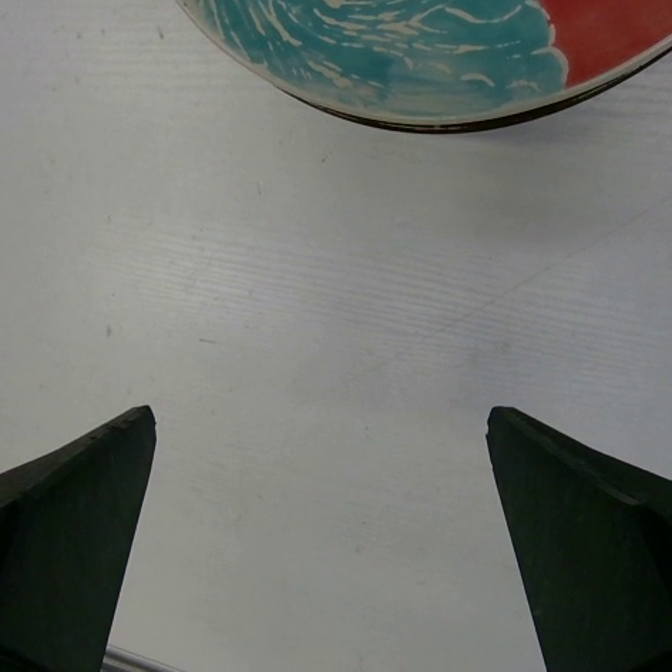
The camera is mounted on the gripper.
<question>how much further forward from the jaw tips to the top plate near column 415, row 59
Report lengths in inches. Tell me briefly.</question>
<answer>Roughly 3.9 inches ahead of the tips.</answer>
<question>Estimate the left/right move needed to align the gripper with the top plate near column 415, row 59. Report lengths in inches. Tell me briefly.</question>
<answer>For the top plate near column 415, row 59: 1.2 inches right.</answer>
